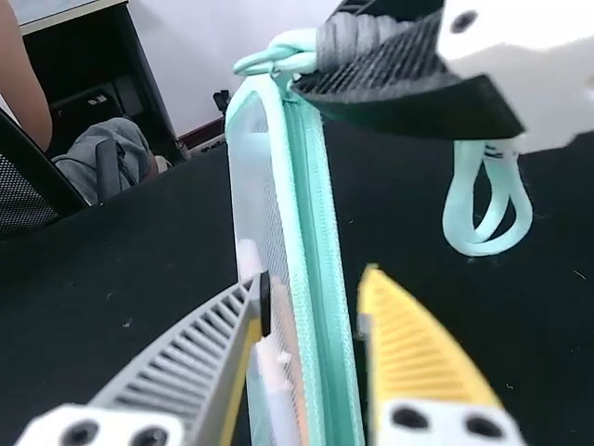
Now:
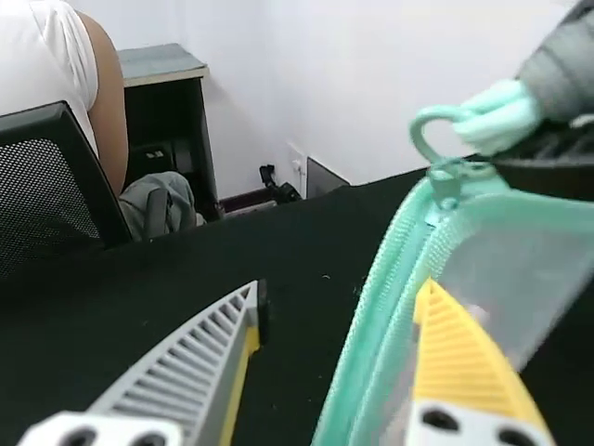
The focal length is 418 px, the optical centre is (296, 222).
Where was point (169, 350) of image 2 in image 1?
on the gripper
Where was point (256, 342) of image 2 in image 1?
on the gripper
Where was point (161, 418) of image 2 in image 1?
on the gripper
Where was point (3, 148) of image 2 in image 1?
out of view
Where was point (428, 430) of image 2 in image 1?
on the gripper
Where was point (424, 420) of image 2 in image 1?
on the gripper
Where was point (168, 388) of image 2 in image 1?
on the gripper
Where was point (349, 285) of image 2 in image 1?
hidden
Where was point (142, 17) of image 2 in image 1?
out of view
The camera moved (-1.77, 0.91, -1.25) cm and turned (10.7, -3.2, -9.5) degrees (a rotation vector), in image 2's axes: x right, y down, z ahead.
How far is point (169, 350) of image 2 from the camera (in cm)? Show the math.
Match in image 1: it moves with the camera, so can't triangulate
Depth ≈ 10.0 cm
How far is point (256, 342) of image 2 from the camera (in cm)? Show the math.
Match in image 1: it moves with the camera, so can't triangulate
Depth ≈ 12.0 cm
